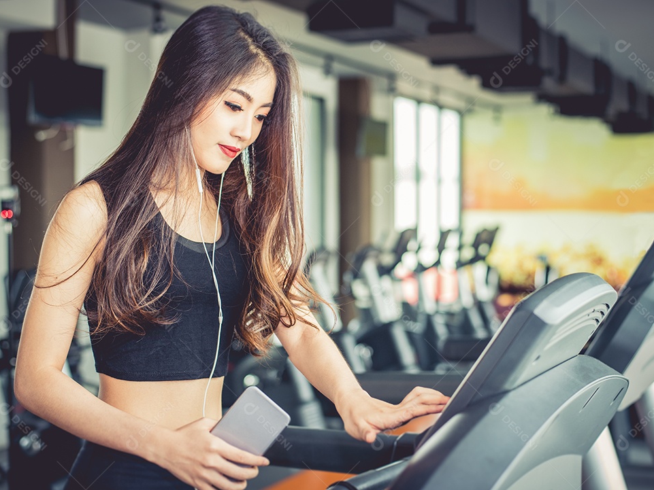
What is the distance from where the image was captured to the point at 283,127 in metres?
1.33

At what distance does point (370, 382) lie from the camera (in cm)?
192

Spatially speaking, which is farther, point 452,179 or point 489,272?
point 452,179

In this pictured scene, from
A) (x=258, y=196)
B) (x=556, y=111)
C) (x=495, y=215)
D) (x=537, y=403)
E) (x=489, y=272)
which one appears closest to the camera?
(x=537, y=403)

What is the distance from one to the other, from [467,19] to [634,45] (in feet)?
13.0

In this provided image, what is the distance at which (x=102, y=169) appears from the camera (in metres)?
1.18

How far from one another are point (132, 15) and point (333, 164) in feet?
10.0

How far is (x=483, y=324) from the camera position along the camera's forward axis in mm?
5947

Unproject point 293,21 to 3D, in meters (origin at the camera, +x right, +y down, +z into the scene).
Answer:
(-0.27, -1.78, 5.85)

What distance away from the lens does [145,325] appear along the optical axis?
3.81 feet

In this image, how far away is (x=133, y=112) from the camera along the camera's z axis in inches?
187

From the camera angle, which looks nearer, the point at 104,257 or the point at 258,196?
the point at 104,257

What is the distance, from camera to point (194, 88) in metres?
1.15

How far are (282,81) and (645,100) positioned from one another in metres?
8.71

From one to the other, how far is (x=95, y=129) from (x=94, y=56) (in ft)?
1.71

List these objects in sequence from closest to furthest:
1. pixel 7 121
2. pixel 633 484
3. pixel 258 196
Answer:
1. pixel 258 196
2. pixel 633 484
3. pixel 7 121

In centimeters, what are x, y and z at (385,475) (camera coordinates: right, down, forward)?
(8, 32, 101)

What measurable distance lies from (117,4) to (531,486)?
463 centimetres

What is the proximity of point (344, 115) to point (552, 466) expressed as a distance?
23.2 feet

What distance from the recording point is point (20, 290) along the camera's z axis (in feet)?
9.06

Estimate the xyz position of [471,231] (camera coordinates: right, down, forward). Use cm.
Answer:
(216, -20, 1102)

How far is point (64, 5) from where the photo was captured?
4340 millimetres

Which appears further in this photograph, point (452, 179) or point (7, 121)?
point (452, 179)
